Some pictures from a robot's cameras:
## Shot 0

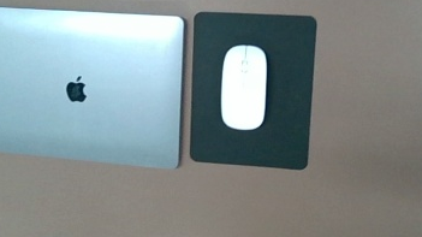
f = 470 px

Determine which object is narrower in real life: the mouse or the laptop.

The mouse.

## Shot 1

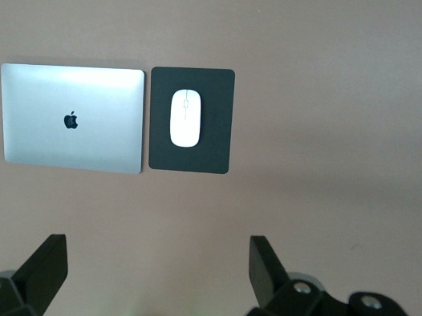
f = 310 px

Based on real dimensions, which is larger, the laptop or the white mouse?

The laptop.

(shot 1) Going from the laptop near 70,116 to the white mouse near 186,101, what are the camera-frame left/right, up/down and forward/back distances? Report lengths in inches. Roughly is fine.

Right 9 inches, up 1 inch, back 1 inch.

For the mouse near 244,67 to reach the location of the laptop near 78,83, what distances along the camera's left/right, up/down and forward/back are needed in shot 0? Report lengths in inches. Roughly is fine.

Left 9 inches, down 1 inch, forward 1 inch.

